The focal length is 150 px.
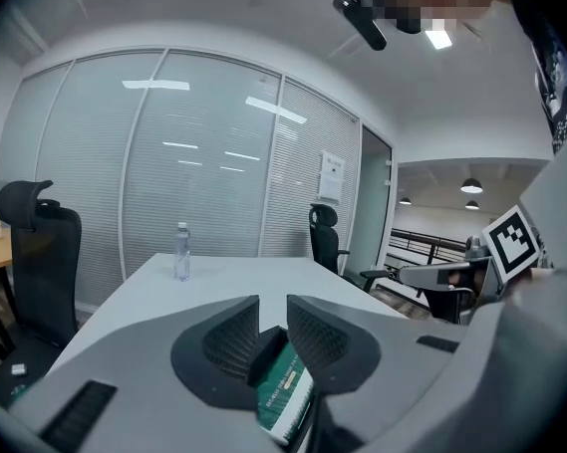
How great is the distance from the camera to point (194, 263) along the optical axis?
0.687 m

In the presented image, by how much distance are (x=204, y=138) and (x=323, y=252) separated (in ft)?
4.008

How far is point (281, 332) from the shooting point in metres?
0.270

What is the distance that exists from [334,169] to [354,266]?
1513mm

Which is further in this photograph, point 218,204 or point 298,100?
point 298,100

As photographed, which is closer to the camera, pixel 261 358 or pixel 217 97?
pixel 261 358

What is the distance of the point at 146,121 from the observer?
70.3 centimetres

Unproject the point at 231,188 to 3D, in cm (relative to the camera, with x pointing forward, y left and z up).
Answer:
(107.3, 38.8, 28.7)

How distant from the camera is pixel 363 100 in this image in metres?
1.600

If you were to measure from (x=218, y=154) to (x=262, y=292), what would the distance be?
3.239 ft

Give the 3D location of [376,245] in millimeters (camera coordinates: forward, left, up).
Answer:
(2185, -1458, -297)

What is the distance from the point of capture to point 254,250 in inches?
48.27

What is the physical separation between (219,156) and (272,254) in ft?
2.979

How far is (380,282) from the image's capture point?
2322 millimetres

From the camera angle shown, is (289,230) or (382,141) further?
(382,141)

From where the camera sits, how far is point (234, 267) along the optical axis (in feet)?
2.429

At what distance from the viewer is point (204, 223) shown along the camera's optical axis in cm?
102.1

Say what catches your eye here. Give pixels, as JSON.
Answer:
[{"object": "green pack", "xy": [286, 399]}, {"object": "water bottle", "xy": [181, 251]}]
